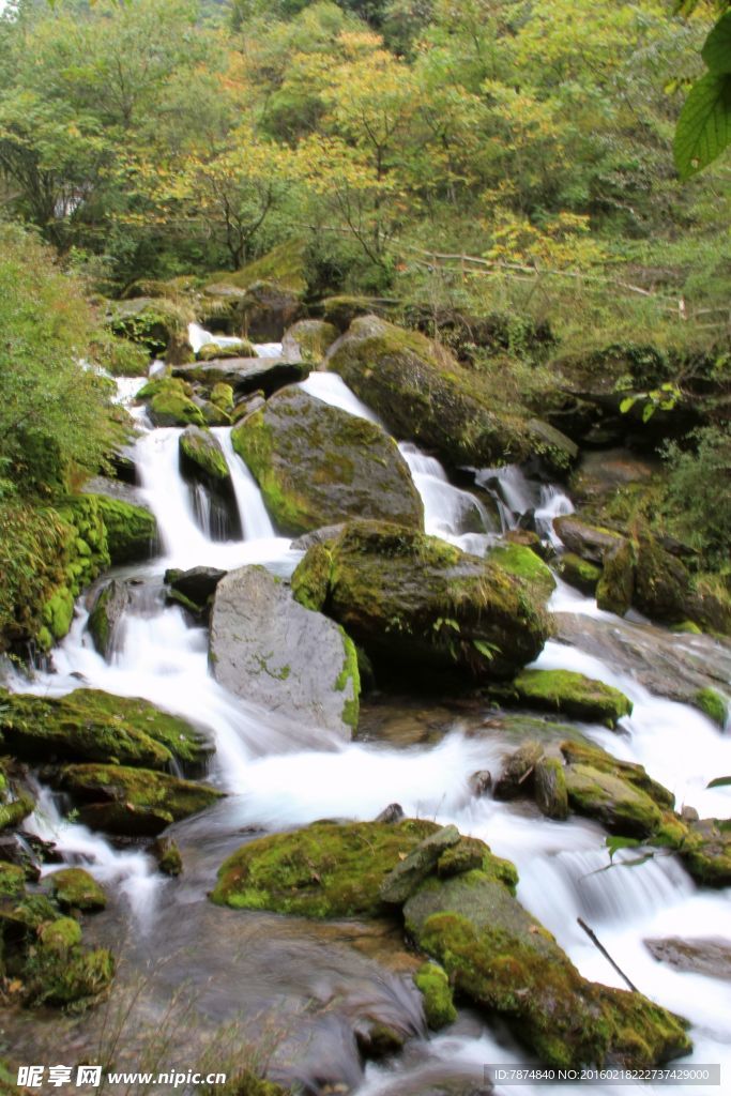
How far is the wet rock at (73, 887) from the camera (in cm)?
400.0
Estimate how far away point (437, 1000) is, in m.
3.484
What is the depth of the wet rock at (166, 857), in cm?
450.8
